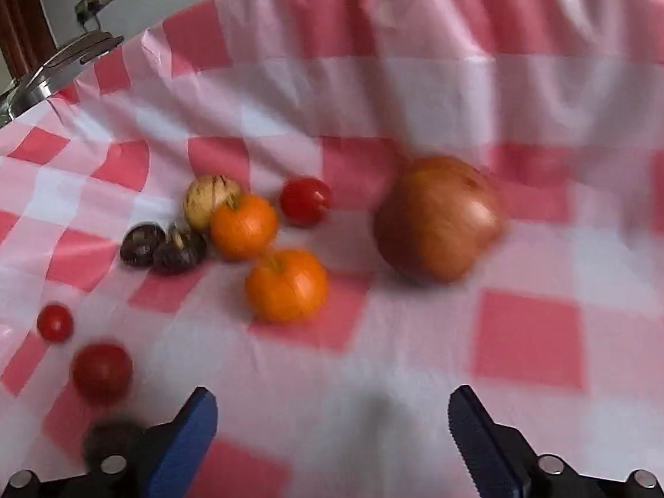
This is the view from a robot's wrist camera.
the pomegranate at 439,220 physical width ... 5.2 cm.
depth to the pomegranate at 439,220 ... 14.3 cm.
